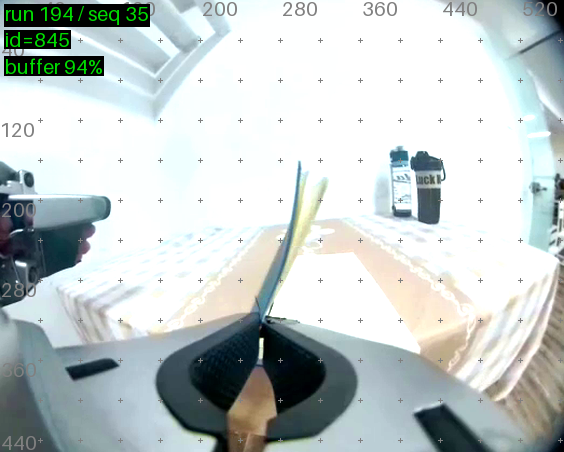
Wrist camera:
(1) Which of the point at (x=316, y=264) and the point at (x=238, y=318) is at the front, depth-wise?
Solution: point at (x=238, y=318)
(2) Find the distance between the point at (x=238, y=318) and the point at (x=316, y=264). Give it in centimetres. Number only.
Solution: 20.4
